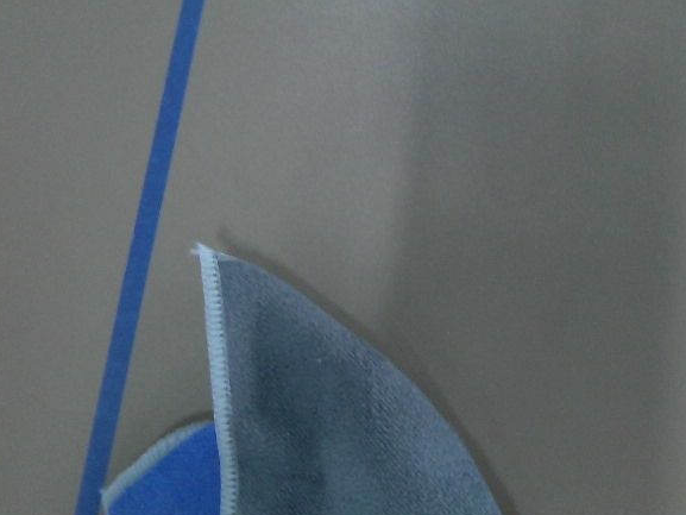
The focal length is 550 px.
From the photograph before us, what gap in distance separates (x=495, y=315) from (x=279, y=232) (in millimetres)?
97

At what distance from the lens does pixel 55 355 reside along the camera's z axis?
0.237 m

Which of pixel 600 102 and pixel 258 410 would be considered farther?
pixel 600 102

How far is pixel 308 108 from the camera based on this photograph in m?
0.242

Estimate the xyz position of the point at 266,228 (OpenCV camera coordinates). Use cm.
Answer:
(-3.3, -1.2, 23.7)

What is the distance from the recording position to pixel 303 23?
0.811 feet

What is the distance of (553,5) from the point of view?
240 mm

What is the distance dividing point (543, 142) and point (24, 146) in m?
0.229

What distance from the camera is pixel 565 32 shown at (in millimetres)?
238

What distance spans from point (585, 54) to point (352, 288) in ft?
0.468

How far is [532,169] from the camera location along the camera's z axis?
232 mm

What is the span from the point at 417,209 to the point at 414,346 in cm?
5.8

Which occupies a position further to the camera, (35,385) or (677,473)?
(35,385)

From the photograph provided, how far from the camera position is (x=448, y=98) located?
0.238 m

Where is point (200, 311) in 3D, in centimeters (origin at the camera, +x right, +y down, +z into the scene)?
(-6.1, 2.3, 23.5)

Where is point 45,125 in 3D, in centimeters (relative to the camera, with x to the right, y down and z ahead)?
(-13.3, -5.9, 25.0)

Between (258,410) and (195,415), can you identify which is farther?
(195,415)

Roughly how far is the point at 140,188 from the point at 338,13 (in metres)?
0.117

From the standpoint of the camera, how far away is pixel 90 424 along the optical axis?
9.17 inches

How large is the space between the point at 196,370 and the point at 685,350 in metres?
0.200

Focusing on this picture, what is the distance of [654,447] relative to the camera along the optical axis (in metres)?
0.215
